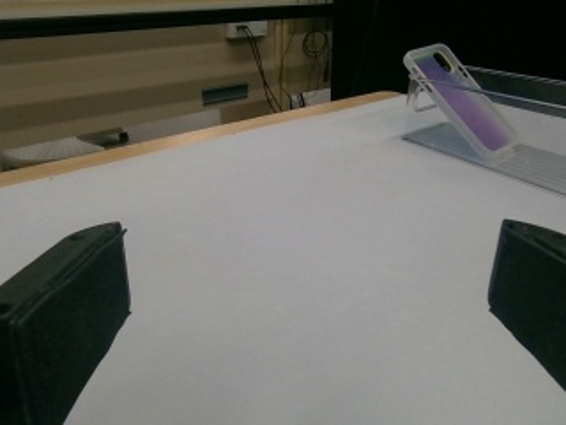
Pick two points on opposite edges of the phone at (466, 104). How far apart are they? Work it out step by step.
Actual size ≈ 15.4 cm
Endpoints: (417, 48), (509, 153)
Apparent size = √((509 − 417)² + (153 − 48)²) = 140 px
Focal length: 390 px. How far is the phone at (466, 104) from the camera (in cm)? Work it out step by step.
Depth = focal length × actual size ÷ apparent size = 390 × 15.4 ÷ 140 = 42.9 cm
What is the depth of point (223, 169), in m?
0.389
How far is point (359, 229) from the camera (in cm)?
29.2
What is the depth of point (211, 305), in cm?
22.6
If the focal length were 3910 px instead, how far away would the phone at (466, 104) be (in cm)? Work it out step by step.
Depth = focal length × actual size ÷ apparent size = 3910 × 15.4 ÷ 140 = 430.1 cm
